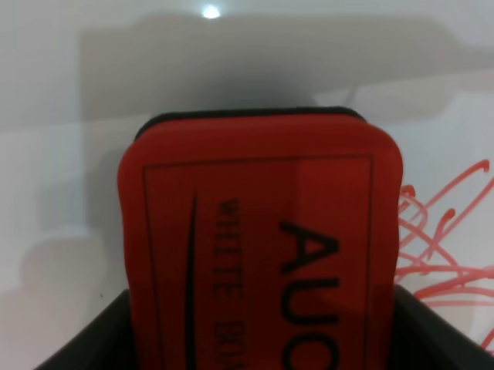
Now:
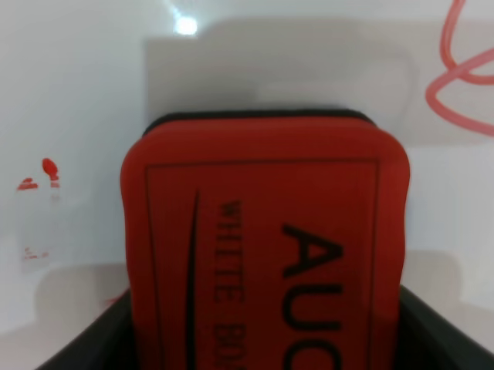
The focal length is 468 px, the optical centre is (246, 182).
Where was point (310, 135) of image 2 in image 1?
moved
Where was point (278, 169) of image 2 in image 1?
moved
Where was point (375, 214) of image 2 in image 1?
moved
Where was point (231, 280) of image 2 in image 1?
moved
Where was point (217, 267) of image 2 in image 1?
moved
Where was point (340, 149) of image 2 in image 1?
moved
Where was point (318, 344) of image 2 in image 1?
moved
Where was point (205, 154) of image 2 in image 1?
moved
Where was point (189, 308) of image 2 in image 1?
moved
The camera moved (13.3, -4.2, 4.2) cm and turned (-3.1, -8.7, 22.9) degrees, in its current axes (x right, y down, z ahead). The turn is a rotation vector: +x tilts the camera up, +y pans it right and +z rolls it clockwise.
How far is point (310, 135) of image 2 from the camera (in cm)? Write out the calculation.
In image 1: it moved, so can't triangulate
Estimated depth ≈ 8.2 cm
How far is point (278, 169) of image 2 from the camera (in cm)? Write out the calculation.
In image 1: it moved, so can't triangulate
Estimated depth ≈ 8.2 cm
